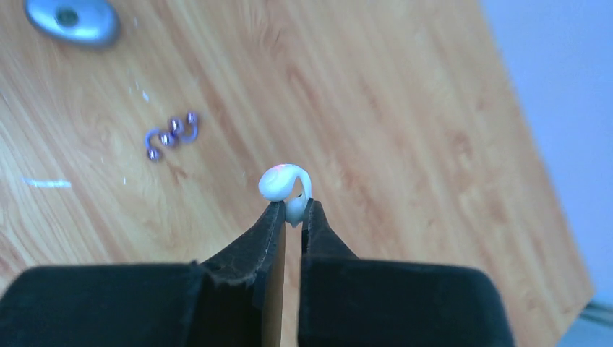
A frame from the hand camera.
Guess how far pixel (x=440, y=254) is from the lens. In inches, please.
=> about 16.2 in
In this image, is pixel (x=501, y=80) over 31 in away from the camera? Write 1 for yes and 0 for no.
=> 0
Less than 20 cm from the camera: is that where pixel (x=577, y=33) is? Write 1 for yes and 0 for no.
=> 0
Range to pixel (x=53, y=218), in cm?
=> about 25.2 cm
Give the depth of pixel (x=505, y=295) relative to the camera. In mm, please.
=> about 455 mm
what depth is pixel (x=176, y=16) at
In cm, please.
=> about 30.0 cm
